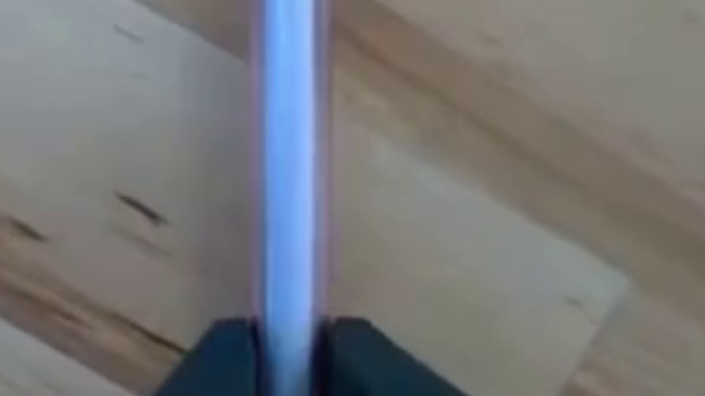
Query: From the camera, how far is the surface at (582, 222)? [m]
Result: It's roughly 0.106 m from the lens.
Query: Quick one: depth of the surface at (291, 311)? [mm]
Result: That's 98 mm.
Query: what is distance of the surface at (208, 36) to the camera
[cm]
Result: 10.1 cm.
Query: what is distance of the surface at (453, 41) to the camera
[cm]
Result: I'd say 10.3 cm.
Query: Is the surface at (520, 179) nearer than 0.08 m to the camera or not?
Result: no
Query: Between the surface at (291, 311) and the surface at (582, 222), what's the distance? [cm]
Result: My estimate is 3.5 cm.
